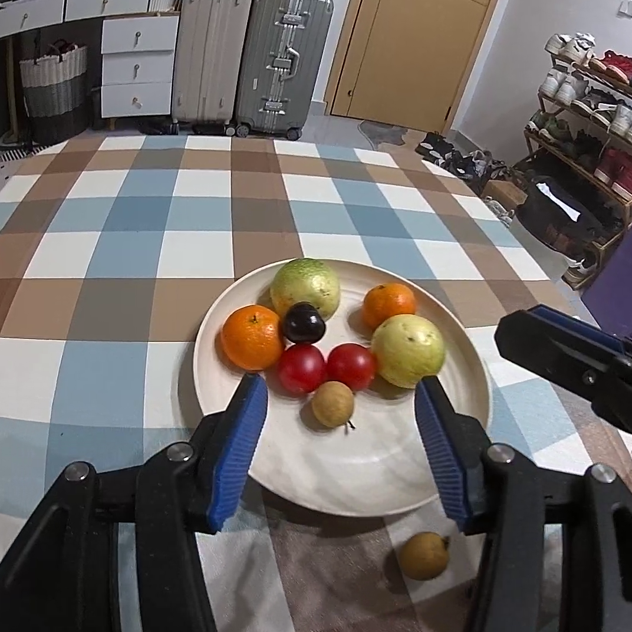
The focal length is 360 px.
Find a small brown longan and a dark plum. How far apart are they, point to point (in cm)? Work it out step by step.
Small brown longan: at (333, 404), depth ≈ 20.1 cm
Dark plum: at (302, 323), depth ≈ 21.5 cm
Offset in the image plane ≈ 4.9 cm
Depth offset = 21.5 - 20.1 = 1.4 cm
Total distance = √(offset in the image plane² + depth offset²) = √(4.9² + 1.4²) = 5.1 cm
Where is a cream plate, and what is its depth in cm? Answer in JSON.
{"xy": [363, 473], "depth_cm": 19.6}
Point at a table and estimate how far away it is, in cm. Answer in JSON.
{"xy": [115, 249], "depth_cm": 27.8}
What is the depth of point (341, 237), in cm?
37.0
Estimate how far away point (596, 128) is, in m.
1.235
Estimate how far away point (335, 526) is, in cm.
17.1
